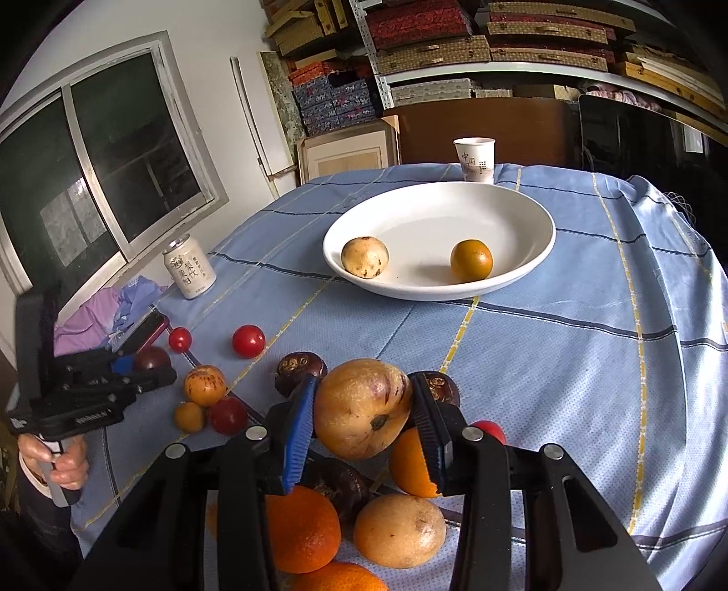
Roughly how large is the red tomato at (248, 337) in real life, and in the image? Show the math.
Actual size ≈ 3.0 cm
Endpoints: (248, 324), (248, 358)
Size in the image = 358 − 324 = 34 px
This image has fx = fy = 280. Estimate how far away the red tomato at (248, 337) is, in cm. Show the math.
Depth = focal length × actual size ÷ size in the image = 280 × 3.0 ÷ 34 = 24.7 cm
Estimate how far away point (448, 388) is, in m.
0.156
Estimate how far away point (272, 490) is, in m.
0.061
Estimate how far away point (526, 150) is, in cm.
91.1
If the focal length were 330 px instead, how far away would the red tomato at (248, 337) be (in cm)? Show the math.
Depth = focal length × actual size ÷ size in the image = 330 × 3.0 ÷ 34 = 29.1 cm
